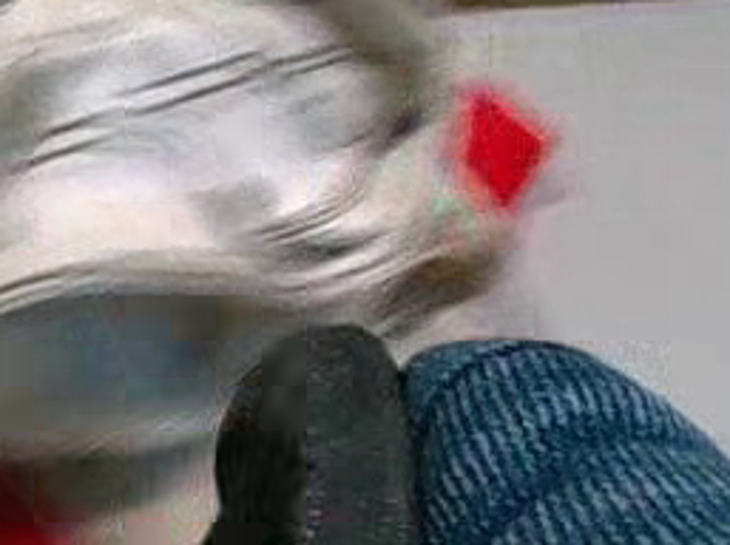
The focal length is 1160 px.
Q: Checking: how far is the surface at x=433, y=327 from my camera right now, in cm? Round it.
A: 38 centimetres, roughly.
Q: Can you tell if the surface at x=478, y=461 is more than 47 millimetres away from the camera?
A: yes
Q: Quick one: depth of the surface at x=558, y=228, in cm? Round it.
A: It's roughly 50 centimetres from the lens.
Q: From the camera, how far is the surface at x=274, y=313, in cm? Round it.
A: 25 centimetres or so.
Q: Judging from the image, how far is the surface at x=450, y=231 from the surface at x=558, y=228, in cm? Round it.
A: Straight line: 15 centimetres.
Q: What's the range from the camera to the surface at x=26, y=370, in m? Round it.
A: Approximately 0.22 metres.
